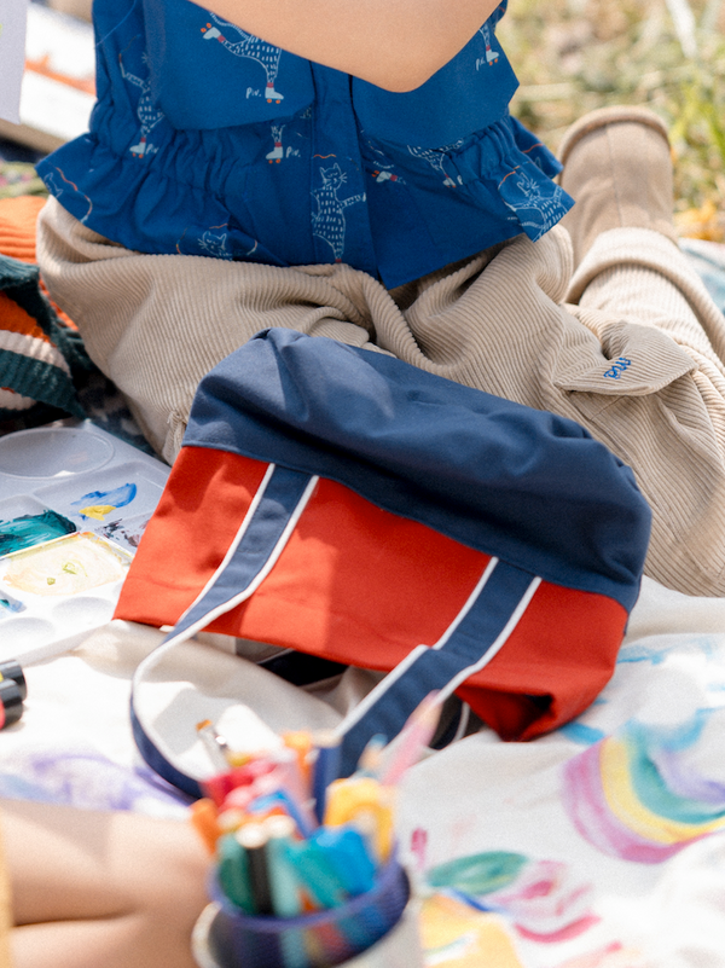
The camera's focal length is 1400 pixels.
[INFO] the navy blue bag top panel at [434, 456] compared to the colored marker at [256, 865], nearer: The colored marker
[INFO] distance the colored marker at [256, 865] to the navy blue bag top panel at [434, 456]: 0.360 meters
